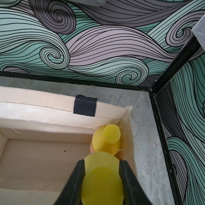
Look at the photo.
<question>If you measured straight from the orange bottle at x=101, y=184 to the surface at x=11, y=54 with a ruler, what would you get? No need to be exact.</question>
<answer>56 centimeters</answer>
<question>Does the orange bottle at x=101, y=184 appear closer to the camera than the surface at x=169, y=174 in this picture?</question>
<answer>yes</answer>
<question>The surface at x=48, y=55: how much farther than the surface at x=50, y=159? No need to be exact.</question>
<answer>10 centimeters</answer>
